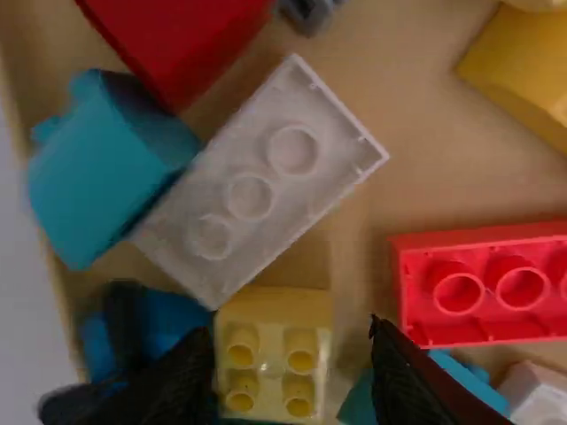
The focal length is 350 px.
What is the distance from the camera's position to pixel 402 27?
8.4 cm

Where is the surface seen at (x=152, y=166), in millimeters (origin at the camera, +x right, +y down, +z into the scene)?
(-28, -10, 70)

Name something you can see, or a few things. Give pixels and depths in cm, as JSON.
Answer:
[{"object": "small yellow block", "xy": [273, 343], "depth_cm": 8.7}, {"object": "red block", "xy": [487, 283], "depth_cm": 9.3}, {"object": "long white block", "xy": [266, 181], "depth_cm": 8.6}]

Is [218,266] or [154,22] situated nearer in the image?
[154,22]

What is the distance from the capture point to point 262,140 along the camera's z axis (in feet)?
0.273

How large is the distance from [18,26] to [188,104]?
46 mm

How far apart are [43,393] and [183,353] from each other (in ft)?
0.377

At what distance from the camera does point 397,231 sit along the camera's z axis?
0.334ft

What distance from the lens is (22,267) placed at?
0.122 meters

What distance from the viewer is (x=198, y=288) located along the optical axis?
9.8 cm

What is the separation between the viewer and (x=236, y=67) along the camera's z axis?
0.090 m

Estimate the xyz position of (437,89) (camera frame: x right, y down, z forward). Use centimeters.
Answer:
(3.7, -3.2, 8.8)

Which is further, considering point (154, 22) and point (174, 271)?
point (174, 271)

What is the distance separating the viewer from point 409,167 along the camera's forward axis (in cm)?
9.5

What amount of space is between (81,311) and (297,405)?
7.5 centimetres

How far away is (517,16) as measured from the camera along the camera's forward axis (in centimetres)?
7.4
